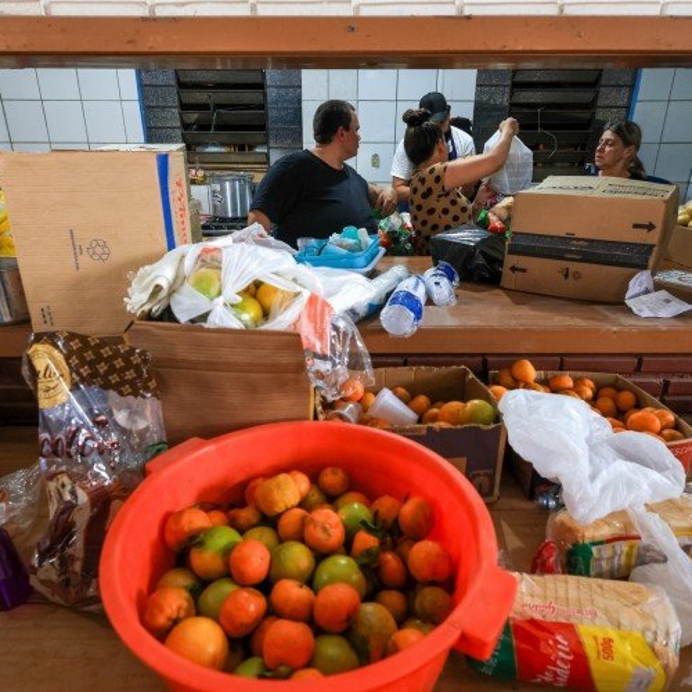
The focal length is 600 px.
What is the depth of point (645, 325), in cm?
121.9
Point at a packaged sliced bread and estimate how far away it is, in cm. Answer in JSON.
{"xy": [624, 540], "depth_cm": 86.4}
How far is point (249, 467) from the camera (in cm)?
88.3
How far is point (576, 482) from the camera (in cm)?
87.7
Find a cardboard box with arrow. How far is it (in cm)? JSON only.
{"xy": [587, 235], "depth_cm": 129.7}
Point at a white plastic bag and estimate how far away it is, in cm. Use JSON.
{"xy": [588, 454], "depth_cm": 92.2}
